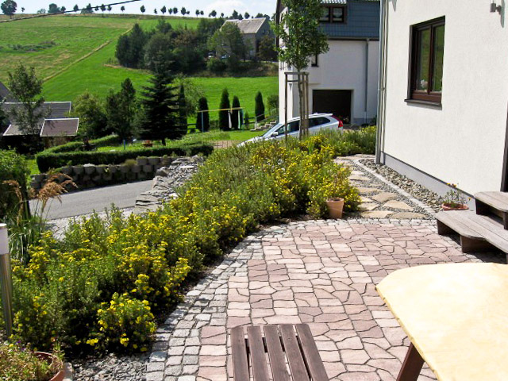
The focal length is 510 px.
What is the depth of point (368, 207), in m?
8.195
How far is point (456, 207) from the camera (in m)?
7.070
